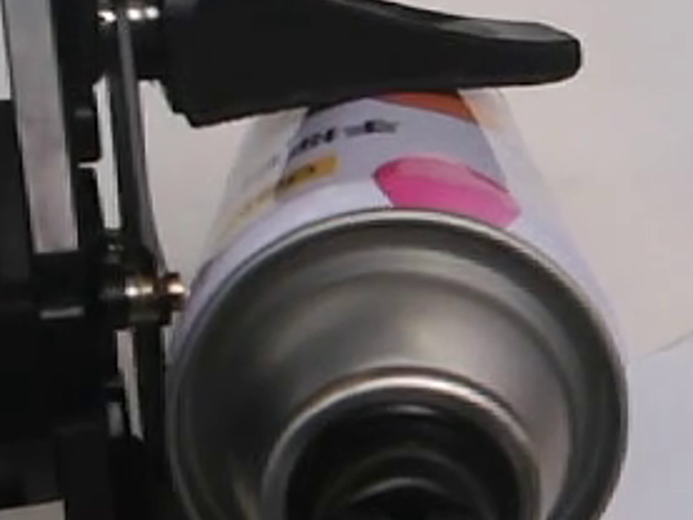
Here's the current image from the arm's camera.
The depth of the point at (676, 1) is 41.0 cm.
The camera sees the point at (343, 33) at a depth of 19.4 cm.
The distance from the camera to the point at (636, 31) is 40.6 cm.
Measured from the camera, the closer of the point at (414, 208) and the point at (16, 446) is the point at (414, 208).
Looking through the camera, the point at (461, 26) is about 20.1 cm away.
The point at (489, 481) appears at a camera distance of 14.0 cm.
